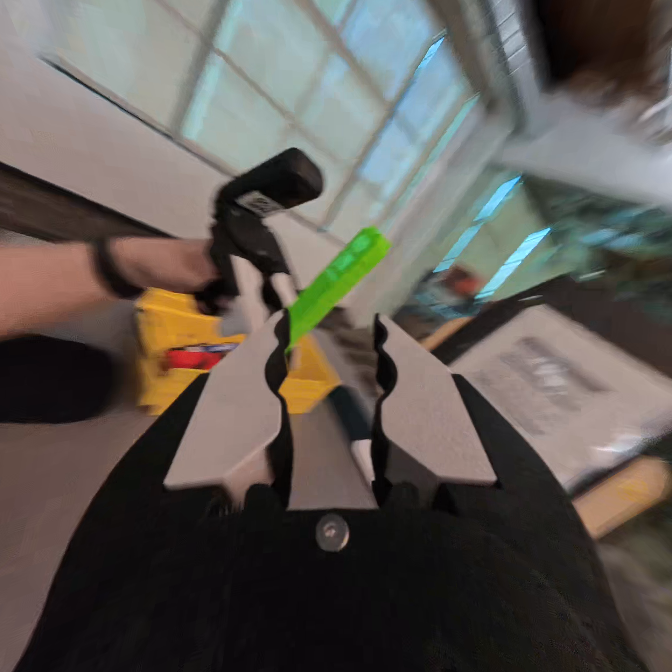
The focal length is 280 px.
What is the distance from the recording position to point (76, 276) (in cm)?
26.8

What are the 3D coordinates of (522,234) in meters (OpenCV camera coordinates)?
(3.136, -1.714, 4.753)

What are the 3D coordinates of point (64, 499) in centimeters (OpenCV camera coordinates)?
(-25.8, 15.6, 26.9)

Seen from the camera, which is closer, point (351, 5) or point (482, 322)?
point (482, 322)

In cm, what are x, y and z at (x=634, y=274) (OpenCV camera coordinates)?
(486.7, -100.9, 460.4)

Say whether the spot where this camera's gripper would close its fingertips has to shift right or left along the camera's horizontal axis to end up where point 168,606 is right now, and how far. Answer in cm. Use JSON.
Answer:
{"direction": "left", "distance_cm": 2.3}

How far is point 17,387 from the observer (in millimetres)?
303

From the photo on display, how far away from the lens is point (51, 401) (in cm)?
31.2

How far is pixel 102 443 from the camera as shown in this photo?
32.3 centimetres

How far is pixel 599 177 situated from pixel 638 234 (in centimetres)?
157.0

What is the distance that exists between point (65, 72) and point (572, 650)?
3024 millimetres

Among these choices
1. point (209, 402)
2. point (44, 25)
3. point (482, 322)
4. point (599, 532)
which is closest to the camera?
point (209, 402)

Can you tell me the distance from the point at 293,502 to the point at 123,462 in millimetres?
393

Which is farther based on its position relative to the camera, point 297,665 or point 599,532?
point 599,532

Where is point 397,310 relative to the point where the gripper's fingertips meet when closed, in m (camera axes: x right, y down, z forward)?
(0.889, -0.356, 3.898)

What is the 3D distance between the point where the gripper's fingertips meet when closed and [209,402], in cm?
8.6

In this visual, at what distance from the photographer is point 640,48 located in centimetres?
229.6

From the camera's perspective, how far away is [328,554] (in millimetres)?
48

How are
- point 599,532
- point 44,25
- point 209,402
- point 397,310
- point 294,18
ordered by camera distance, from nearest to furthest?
point 209,402, point 599,532, point 44,25, point 294,18, point 397,310

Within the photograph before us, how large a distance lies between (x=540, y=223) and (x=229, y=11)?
5018 millimetres

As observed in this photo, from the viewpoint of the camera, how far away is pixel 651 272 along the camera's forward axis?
4414mm

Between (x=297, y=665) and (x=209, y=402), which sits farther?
(x=209, y=402)

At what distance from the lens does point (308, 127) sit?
2563 millimetres

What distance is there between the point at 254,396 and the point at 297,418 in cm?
48.2

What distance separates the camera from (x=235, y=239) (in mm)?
246

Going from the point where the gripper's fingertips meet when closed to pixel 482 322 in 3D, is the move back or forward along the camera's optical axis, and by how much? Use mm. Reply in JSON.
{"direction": "forward", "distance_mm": 365}

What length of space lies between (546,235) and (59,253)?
6309 millimetres
